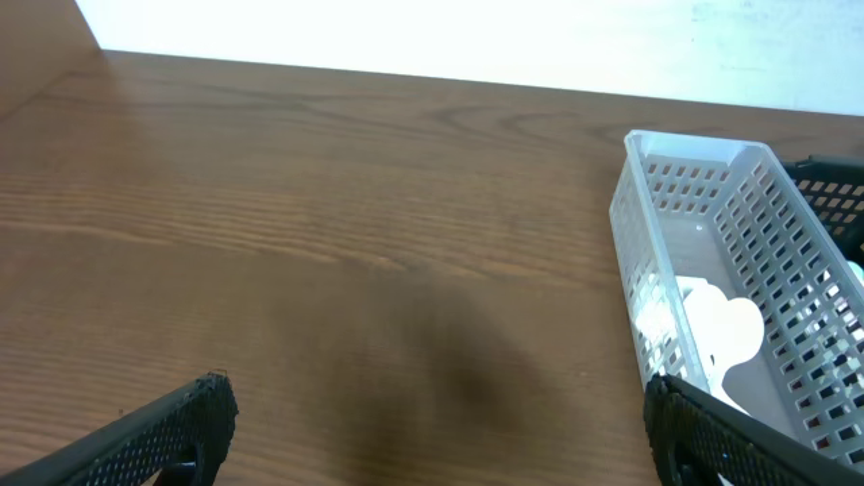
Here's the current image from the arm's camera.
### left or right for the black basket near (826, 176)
Right

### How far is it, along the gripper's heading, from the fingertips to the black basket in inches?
Around 11.5 inches

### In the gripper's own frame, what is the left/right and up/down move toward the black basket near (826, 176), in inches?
Right by 13.3 inches, down by 1.5 inches

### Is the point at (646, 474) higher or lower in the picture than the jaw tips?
Lower

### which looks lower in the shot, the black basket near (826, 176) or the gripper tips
The gripper tips

